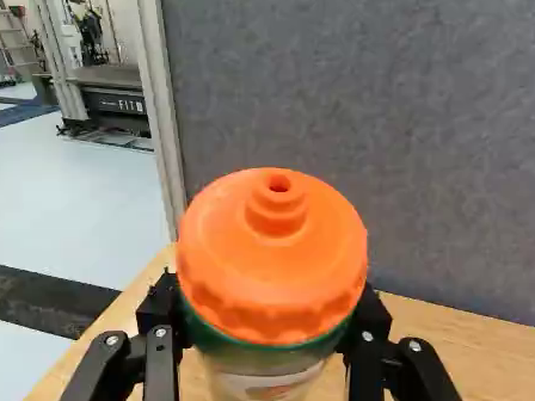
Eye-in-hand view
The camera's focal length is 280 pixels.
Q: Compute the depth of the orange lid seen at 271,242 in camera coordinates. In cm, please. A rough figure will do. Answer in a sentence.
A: In camera coordinates, the orange lid seen at 271,242 has a depth of 9 centimetres.
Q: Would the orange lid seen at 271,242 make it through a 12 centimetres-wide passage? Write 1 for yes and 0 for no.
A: 1
